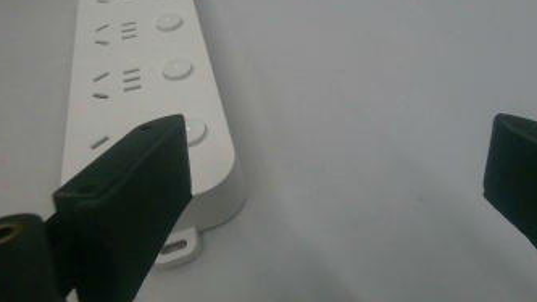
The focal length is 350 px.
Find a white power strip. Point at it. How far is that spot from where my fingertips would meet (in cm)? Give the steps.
Where the fingertips would meet: at (327, 128), depth ≈ 11.2 cm
White power strip: at (142, 70), depth ≈ 17.4 cm
Ahead = object depth - fingertip depth = 17.4 - 11.2 = 6.2 cm
Right of the fingertips ≈ -8.7 cm
Down from the fingertips ≈ -2.5 cm
Straight-line distance = sqrt(ahead^2 + right^2 + down^2) = sqrt(6.2^2 + (-8.7)^2 + (-2.5)^2) = 11.0 cm
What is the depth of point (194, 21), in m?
0.20
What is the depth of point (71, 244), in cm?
5.8
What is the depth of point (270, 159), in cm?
17.9
